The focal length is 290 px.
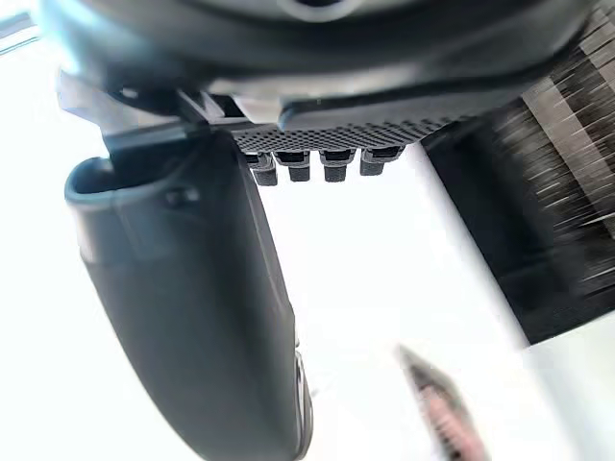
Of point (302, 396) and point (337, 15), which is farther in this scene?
point (302, 396)

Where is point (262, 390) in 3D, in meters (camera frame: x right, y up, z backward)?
(-0.011, -0.034, -0.062)

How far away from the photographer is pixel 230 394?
0.058 metres

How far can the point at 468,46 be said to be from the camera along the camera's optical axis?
0.042m

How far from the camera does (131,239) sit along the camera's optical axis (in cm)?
4.2

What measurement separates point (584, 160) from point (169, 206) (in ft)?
1.546

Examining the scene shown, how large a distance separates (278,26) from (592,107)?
1.612ft

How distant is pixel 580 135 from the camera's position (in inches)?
13.97

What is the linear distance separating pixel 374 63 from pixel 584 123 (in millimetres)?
465

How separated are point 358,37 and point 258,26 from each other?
0.014m

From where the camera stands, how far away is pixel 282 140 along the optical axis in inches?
3.08

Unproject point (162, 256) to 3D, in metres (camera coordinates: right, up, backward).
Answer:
(-0.023, -0.004, -0.044)

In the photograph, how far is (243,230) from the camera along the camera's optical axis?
2.03 inches

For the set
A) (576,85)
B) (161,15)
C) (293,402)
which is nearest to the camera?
(161,15)

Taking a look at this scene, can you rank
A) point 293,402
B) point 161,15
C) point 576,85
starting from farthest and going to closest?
1. point 576,85
2. point 293,402
3. point 161,15

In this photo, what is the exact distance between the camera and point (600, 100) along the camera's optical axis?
1.161 ft

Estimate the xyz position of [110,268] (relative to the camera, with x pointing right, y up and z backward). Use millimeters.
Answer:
(-31, -6, -44)

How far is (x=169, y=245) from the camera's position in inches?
1.70

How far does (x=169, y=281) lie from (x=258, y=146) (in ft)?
0.169

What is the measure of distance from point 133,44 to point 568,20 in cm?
6.2

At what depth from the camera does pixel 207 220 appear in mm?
45

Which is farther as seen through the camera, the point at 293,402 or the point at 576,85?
the point at 576,85

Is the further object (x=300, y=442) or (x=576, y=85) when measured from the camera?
(x=576, y=85)
